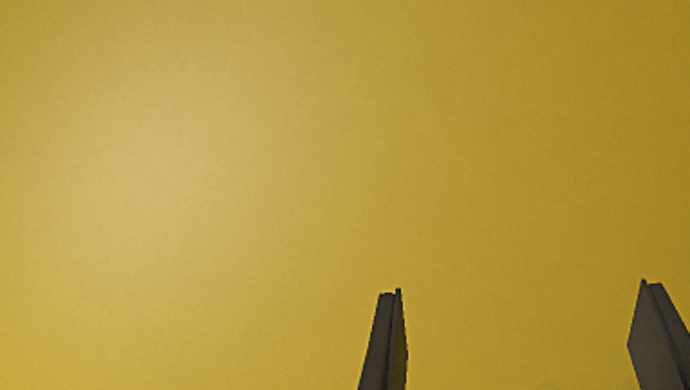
Prompt: Quick sanity check: the point at (324, 374) more than 0.54 m out from the camera? Yes or no?
Response: No.

Prompt: Is the point at (468, 116) in front of the point at (499, 327), as seen from the camera? Yes or no?
Response: Yes.

Prompt: Checking: how far is the point at (624, 179) from my camera right now? Tell me briefly.
Response: Depth: 0.197 m.

